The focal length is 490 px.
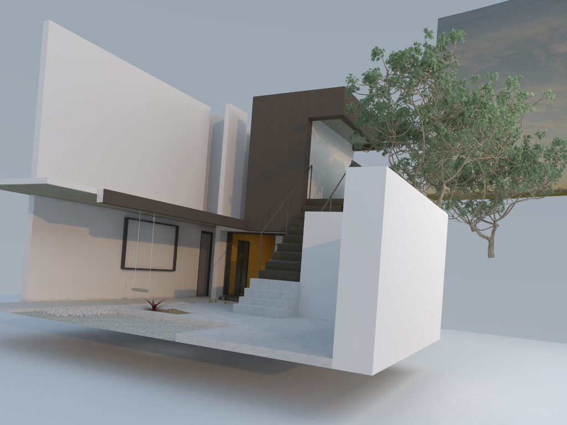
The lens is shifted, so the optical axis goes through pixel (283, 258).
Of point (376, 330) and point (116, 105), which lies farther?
point (116, 105)

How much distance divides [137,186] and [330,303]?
596 centimetres

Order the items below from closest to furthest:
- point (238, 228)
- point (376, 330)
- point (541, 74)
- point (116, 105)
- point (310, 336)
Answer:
point (376, 330) < point (310, 336) < point (116, 105) < point (238, 228) < point (541, 74)

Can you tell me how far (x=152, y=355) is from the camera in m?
8.90

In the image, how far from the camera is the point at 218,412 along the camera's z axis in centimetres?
580

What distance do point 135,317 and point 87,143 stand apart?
14.7 feet

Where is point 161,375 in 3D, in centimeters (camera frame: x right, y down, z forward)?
(-185, 178, 743)

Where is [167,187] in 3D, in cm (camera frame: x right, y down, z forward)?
(-319, -197, 1346)

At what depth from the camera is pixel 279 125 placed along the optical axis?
13272 millimetres

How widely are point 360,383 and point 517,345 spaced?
8498 mm

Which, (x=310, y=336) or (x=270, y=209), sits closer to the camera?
(x=310, y=336)

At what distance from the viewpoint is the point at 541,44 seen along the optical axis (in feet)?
68.0

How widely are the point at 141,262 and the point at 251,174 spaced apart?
12.5 ft

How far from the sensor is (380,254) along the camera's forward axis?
5488 mm

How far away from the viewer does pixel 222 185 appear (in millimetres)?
14425

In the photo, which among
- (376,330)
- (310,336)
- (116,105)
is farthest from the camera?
(116,105)

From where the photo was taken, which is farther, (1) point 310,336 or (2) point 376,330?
(1) point 310,336

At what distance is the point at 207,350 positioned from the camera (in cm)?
981

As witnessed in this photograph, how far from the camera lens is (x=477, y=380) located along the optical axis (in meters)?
8.81

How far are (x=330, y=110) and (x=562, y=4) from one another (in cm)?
1452

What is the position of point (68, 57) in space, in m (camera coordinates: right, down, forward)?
(-4.61, -4.33, 10.49)

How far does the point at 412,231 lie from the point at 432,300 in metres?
2.00

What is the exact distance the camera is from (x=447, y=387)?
8035 mm
